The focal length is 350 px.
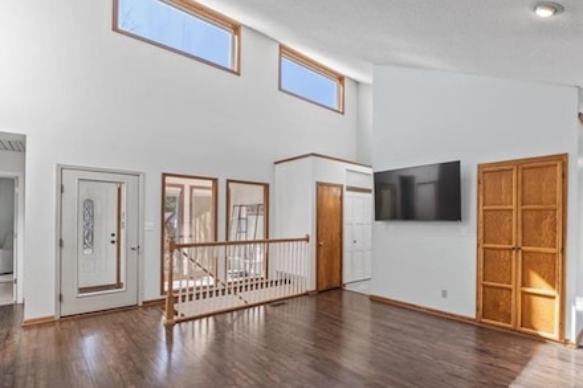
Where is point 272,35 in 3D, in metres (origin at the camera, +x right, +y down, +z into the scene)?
(-0.31, -3.07, 7.24)

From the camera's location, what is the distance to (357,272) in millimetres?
7375

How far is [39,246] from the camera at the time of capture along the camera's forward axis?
16.5 feet

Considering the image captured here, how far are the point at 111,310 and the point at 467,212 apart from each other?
5.31 metres

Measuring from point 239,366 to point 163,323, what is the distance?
1840 mm

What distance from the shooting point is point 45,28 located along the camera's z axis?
5210mm

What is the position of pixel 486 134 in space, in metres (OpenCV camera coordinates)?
(2.61, -0.78, 4.47)

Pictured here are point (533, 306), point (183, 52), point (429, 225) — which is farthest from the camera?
point (183, 52)

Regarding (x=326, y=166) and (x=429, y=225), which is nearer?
(x=429, y=225)

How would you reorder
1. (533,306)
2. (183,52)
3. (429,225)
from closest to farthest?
(533,306), (429,225), (183,52)

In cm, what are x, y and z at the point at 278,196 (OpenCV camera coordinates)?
(-21, 8, 728)

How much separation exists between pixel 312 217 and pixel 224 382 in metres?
3.90

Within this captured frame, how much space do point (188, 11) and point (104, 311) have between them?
16.8 ft

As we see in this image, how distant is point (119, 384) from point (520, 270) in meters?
4.38

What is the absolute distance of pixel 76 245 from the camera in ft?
17.2

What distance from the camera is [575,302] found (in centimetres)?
355

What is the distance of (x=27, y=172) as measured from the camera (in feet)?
16.4

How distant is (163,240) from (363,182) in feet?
13.6

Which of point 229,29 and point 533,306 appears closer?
point 533,306

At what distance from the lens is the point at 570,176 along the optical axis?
11.9 feet

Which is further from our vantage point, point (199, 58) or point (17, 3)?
point (199, 58)

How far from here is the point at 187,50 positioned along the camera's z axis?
649cm

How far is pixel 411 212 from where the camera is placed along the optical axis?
5.16 meters
